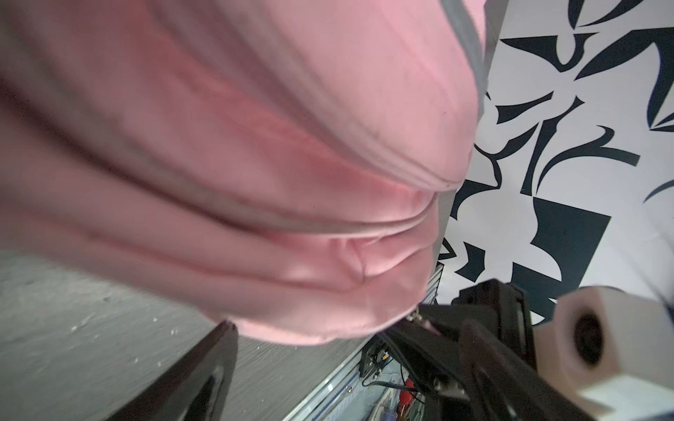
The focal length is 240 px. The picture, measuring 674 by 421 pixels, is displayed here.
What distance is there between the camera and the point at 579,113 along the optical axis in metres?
0.505

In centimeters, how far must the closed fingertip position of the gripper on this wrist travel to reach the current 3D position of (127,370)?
15.3

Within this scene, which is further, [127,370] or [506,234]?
[506,234]

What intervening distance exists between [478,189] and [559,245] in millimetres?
206

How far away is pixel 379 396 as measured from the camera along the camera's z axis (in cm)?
58.9

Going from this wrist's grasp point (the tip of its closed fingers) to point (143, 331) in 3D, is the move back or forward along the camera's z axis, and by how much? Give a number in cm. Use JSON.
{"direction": "forward", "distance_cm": 5.4}

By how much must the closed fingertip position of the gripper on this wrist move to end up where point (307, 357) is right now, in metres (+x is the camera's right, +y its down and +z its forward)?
(-0.047, 0.135, 0.206)

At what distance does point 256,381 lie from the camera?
241mm

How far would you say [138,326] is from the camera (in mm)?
145

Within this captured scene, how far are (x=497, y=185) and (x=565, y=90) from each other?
0.230 meters

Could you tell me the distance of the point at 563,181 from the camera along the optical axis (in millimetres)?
533

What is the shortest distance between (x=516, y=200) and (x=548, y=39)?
34.2 centimetres

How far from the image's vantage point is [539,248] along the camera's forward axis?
0.574 metres

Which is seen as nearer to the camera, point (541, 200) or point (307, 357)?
point (307, 357)

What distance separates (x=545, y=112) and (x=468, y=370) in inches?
25.99

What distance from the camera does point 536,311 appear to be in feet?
1.944

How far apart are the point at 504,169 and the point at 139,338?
721 mm

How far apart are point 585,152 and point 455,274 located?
41.2cm

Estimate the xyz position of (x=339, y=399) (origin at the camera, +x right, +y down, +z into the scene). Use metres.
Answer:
(-0.009, 0.320, 0.407)

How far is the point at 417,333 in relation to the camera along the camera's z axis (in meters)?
0.138

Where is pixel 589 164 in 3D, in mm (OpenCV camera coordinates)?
(522, -74, 503)

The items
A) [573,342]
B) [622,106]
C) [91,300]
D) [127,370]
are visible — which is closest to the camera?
[573,342]

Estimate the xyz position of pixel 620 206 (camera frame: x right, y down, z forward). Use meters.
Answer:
(0.562, 0.010, 0.481)

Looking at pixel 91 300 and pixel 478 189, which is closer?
pixel 91 300

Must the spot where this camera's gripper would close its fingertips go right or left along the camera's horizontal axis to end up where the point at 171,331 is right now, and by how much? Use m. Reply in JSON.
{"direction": "left", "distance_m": 0.118}

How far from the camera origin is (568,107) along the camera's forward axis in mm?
514

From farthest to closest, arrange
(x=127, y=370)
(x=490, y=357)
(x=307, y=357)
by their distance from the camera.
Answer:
(x=307, y=357) > (x=127, y=370) > (x=490, y=357)
